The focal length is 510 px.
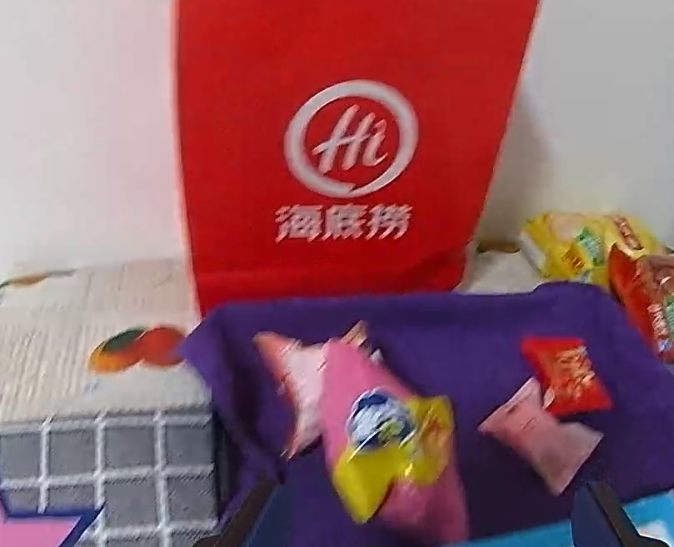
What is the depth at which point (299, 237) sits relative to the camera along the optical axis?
1.226 feet

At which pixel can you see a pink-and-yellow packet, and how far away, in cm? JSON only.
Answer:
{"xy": [391, 437], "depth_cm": 25.2}

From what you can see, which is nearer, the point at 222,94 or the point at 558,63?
the point at 222,94

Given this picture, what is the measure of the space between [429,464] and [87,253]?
0.38m

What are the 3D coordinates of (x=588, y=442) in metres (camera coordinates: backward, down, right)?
(-0.306, 0.114, 0.171)

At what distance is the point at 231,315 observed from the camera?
1.199ft

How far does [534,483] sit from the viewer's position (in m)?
0.30

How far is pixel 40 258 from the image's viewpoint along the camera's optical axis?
1.463 ft

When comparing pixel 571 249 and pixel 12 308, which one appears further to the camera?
pixel 571 249

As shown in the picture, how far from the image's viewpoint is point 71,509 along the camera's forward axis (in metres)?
0.26

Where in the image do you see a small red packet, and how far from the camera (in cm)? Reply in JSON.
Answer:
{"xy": [566, 375], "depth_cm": 35.5}

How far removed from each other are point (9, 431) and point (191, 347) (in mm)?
152

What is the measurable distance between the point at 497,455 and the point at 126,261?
1.235 feet

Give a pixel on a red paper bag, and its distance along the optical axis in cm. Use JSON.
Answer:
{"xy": [349, 137], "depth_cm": 32.8}

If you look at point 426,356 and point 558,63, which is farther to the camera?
point 558,63

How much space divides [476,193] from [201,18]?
234 mm

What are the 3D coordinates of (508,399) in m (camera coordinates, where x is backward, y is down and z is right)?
(-0.354, 0.092, 0.126)

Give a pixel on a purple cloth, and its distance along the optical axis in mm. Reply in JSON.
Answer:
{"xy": [491, 354], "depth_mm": 385}

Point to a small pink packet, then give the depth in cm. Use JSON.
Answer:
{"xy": [536, 437], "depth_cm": 30.6}

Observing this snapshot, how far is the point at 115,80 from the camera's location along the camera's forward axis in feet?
1.23

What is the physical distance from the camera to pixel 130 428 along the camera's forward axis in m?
0.32

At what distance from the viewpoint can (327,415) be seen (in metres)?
0.27
